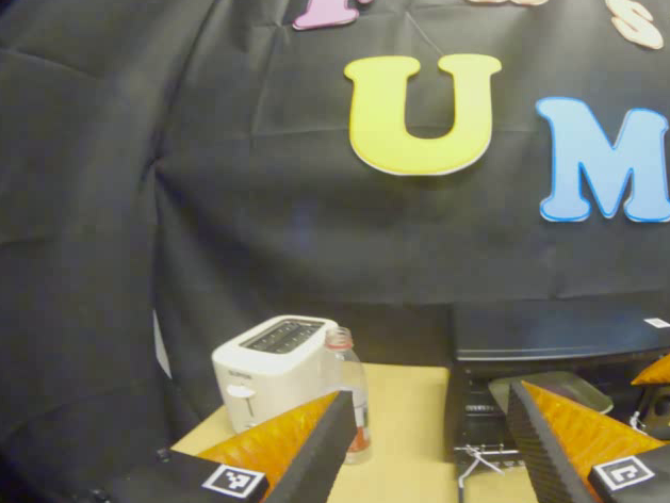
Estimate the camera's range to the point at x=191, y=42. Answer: 80.2 centimeters
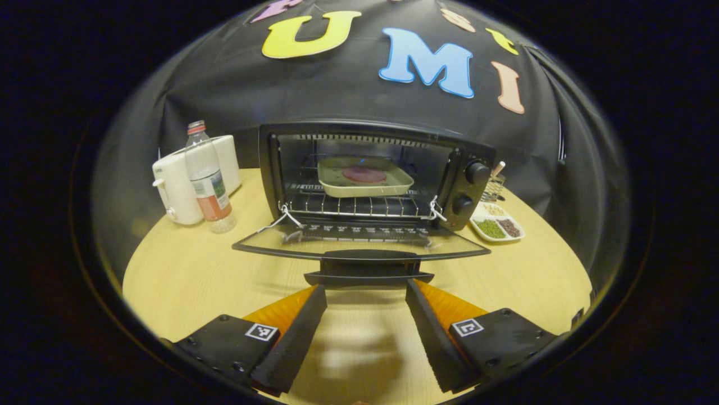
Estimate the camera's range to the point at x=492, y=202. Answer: 44.9 centimeters
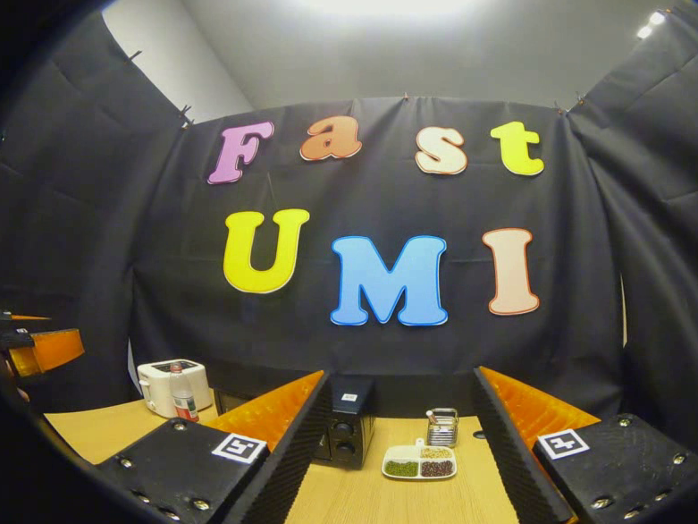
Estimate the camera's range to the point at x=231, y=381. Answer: 84.7 centimeters
